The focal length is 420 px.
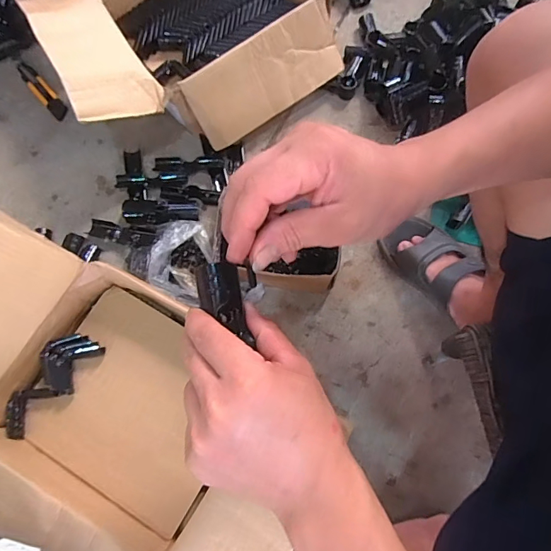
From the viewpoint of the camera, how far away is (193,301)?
0.706 meters

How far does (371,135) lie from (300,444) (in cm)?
70.7

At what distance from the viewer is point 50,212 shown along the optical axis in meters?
0.798

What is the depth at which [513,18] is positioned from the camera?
1.265 feet

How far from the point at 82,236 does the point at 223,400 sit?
631 millimetres

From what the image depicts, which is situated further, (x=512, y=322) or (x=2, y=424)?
(x=2, y=424)

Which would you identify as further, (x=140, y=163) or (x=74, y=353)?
(x=140, y=163)

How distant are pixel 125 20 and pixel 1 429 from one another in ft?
2.490

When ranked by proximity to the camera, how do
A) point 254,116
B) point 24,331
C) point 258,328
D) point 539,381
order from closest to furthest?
point 258,328, point 539,381, point 24,331, point 254,116

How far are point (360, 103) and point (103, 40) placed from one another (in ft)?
1.544

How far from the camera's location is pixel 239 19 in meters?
0.821

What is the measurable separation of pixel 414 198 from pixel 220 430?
187mm

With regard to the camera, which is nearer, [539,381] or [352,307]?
[539,381]

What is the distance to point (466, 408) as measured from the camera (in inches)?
27.22

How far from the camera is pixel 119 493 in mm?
614

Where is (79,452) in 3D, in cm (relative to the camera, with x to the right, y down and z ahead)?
(-29.2, 26.5, 63.2)

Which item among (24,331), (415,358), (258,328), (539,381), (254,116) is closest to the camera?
(258,328)

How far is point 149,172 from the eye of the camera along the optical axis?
80.3 centimetres

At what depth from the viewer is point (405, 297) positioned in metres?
0.738

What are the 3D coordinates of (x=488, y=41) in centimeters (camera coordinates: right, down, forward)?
(20.1, -22.1, 39.9)

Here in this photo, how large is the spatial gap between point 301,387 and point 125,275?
0.458 metres

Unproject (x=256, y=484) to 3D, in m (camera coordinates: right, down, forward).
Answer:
(-0.011, 0.125, 0.253)

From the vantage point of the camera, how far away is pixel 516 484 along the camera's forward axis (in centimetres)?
38.6
